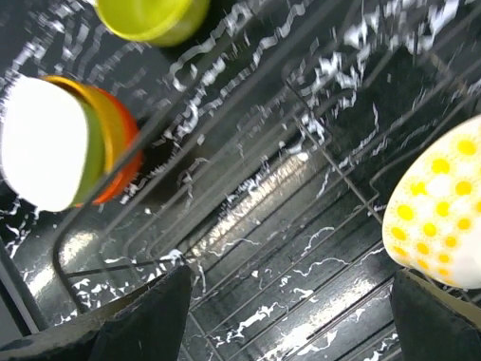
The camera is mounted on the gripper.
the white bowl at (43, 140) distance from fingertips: 10.9 inches
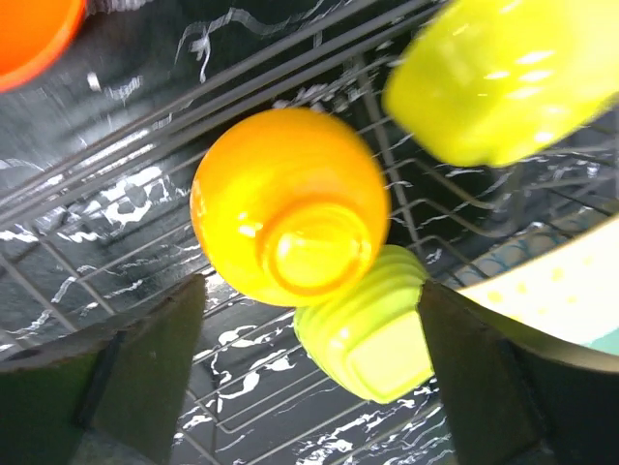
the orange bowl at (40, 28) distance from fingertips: 5.7 inches
